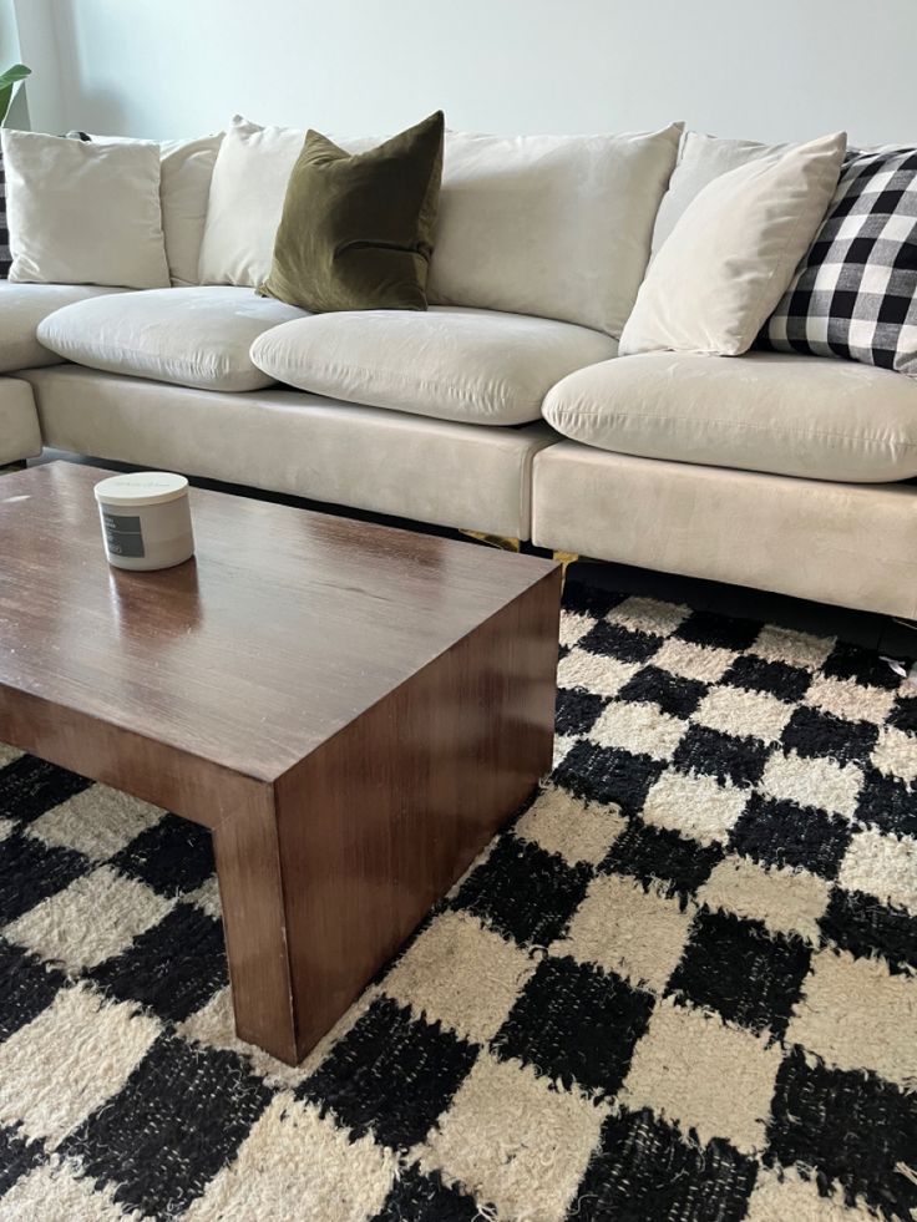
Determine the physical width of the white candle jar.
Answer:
approximately 0.12 metres
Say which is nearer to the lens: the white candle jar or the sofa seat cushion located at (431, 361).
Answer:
the white candle jar
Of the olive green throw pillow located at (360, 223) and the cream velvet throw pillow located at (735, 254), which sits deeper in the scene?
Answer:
the olive green throw pillow
